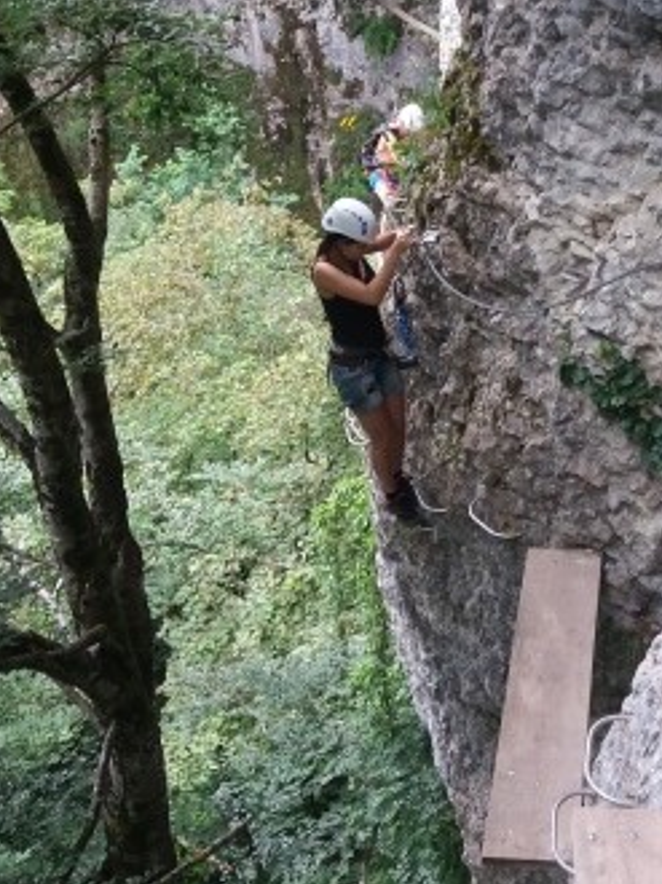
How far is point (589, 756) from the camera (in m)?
3.955
